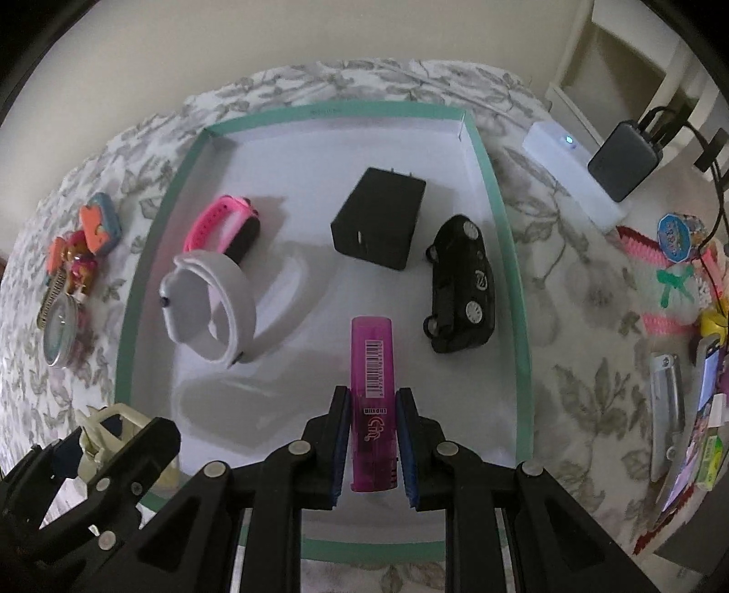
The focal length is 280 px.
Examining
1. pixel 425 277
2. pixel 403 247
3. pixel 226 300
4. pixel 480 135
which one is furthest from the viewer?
pixel 480 135

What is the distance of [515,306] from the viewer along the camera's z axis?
13.1 centimetres

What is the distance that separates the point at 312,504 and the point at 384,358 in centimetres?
7.4

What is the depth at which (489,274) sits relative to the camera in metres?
0.131

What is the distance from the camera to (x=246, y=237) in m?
0.157

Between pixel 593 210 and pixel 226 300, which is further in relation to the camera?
pixel 593 210

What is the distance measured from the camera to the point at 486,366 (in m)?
0.144

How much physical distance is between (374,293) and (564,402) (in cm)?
13.7

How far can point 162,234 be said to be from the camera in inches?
6.14

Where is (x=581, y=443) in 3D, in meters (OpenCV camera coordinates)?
(0.137, 0.079, 0.130)

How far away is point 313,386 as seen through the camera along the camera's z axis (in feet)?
0.471

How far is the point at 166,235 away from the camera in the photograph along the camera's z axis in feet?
0.523

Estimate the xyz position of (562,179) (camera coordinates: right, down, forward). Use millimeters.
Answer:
(171, -125, 182)

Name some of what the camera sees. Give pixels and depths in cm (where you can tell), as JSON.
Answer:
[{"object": "tray floor", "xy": [319, 159], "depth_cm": 18.8}, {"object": "charger block", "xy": [378, 219], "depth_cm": 13.7}, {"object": "toy car", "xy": [460, 283], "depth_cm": 12.7}, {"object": "clip", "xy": [105, 434]}, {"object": "translucent pink lighter", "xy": [372, 379], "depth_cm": 12.3}]

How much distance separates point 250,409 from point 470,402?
0.120 metres

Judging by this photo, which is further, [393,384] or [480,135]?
[480,135]

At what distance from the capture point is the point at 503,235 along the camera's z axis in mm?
141
